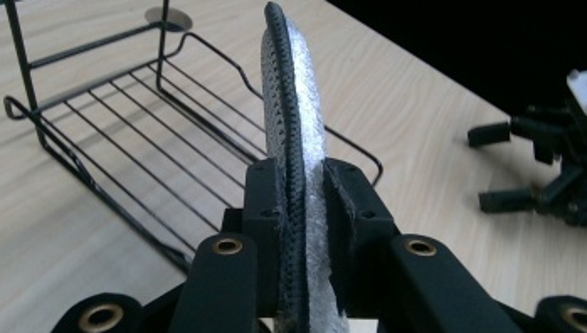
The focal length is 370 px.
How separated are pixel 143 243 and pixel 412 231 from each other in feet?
0.695

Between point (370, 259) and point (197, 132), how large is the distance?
0.239 meters

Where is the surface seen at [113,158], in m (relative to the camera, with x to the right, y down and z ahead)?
(-0.127, -0.005, 0.249)

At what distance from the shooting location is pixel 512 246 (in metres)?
0.343

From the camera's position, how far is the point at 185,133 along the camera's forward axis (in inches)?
11.28

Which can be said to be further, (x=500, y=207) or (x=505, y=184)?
(x=505, y=184)

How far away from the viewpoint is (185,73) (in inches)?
13.15

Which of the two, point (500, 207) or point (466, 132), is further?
point (466, 132)

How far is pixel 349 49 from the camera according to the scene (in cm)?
47.7

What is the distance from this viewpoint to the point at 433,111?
17.78 inches

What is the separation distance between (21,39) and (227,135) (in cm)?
15.6

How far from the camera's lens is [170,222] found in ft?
0.765

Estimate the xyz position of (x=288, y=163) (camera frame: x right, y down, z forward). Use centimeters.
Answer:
(-0.2, -0.1, 10.4)

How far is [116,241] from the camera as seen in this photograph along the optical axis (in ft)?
0.697

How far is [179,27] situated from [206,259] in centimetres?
36.1

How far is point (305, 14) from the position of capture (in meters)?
0.500

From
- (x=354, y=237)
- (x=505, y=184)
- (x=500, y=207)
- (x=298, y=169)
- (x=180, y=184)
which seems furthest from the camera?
(x=505, y=184)

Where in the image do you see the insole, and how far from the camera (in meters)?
[295,123], 0.115 meters
